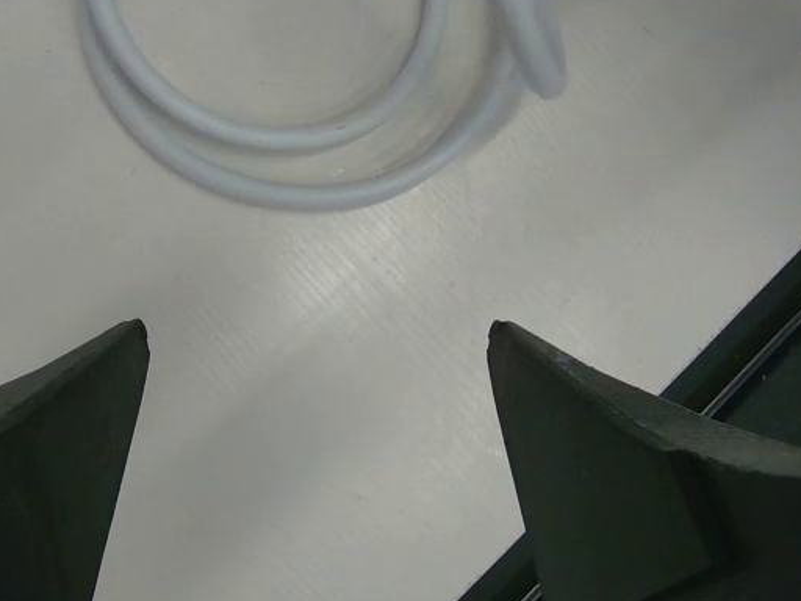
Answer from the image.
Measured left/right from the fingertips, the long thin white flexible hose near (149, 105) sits 0.095m left.
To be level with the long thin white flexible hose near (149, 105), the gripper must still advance 0.201m.
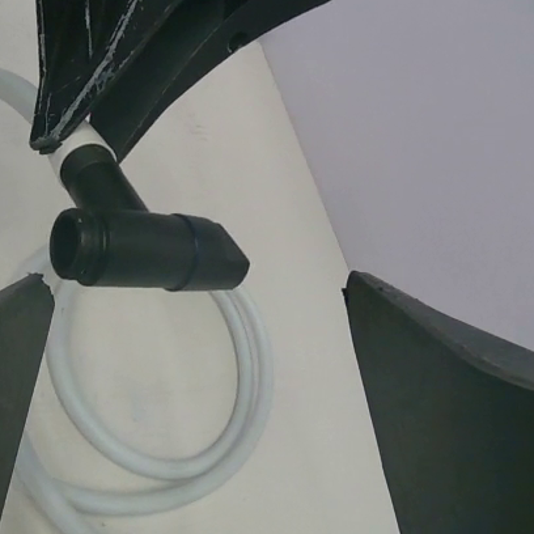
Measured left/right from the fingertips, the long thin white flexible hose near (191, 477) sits 0.008m left.
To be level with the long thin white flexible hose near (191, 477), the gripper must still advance 0.024m.
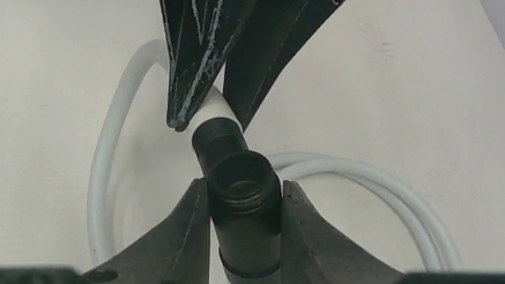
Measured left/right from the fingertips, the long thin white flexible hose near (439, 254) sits 0.184m right.
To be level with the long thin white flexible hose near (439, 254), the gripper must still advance 0.110m.
